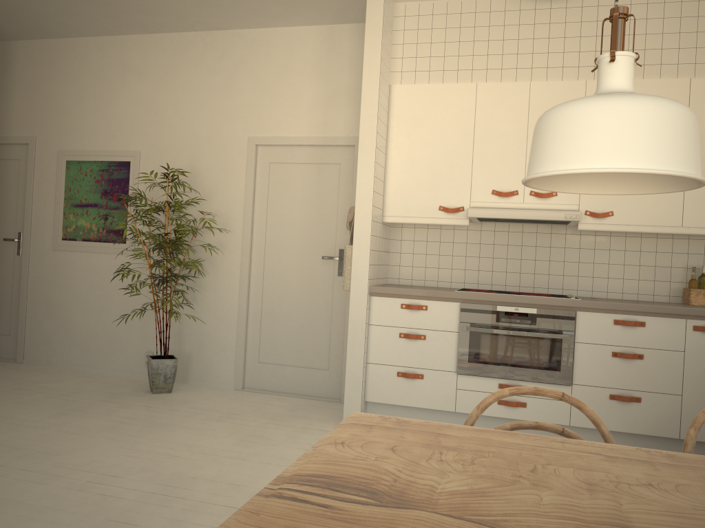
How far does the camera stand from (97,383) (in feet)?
15.8

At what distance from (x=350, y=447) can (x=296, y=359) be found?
3.73 metres

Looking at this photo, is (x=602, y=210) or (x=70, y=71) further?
(x=70, y=71)

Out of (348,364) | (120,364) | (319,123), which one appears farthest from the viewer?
(120,364)

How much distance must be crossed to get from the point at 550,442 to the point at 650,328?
8.88ft

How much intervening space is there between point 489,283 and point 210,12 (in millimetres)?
2898

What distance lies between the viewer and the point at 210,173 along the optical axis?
16.3ft

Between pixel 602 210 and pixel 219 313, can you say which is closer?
pixel 602 210

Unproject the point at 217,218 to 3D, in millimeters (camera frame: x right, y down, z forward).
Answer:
(-1096, -329, 4947)

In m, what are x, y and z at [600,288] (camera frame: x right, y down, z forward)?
(1.69, 0.20, 4.17)

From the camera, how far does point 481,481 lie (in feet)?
3.21

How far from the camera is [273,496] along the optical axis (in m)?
0.87

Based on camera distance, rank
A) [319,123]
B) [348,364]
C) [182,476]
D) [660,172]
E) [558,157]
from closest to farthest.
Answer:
[660,172], [558,157], [182,476], [348,364], [319,123]

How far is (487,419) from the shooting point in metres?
3.86

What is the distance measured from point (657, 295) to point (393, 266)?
1.81 m

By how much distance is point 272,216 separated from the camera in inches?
191

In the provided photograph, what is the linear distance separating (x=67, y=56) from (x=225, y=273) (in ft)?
8.03

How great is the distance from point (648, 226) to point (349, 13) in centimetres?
255

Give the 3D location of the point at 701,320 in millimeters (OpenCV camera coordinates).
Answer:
(2009, 348, 3510)

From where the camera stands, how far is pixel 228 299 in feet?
16.1

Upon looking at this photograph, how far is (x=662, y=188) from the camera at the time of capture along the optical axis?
0.87 m

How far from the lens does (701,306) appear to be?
376cm

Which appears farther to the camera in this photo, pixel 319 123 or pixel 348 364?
pixel 319 123
